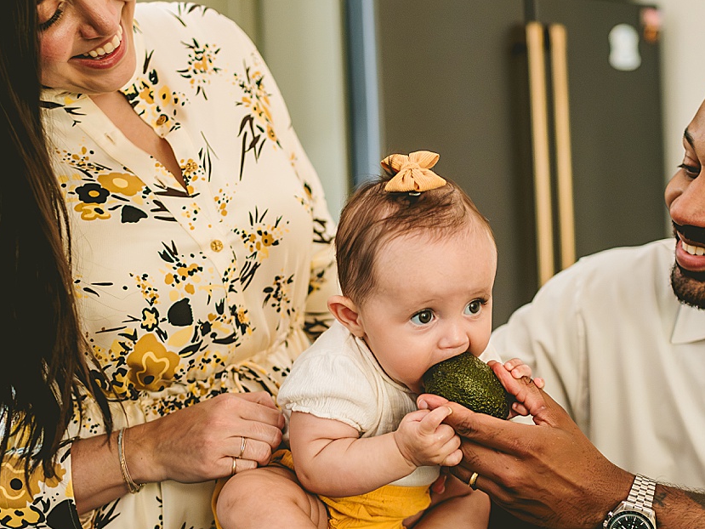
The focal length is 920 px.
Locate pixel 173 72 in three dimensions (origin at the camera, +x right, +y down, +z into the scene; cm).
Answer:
(-27, -29, 140)

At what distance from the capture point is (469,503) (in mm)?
1176

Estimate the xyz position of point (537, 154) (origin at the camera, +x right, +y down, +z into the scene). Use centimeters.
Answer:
(62, -37, 305)

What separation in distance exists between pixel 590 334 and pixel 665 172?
2056 millimetres

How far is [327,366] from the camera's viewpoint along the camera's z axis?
113 centimetres

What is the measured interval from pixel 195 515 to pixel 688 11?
2.95m

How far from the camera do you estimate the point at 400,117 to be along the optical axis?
9.26 feet

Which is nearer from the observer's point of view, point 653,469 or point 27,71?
point 27,71

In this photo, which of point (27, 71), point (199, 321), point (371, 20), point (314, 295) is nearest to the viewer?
point (27, 71)

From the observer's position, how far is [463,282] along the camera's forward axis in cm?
109

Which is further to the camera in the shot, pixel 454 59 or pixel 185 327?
pixel 454 59

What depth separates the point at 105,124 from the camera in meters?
1.26

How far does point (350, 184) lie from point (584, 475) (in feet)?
6.09

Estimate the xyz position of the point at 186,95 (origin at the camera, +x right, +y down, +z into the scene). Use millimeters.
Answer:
(-249, -253, 1392)

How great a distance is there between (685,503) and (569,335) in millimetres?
560

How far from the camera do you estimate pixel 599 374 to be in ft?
5.29

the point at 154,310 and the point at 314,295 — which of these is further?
the point at 314,295

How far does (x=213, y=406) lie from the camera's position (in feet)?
3.84

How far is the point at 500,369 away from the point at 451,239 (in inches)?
7.0

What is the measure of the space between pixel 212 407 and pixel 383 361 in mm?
226

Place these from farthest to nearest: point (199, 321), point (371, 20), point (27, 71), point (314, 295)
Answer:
1. point (371, 20)
2. point (314, 295)
3. point (199, 321)
4. point (27, 71)

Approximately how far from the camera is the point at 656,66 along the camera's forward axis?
342 centimetres

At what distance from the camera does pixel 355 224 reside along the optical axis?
1.16 metres
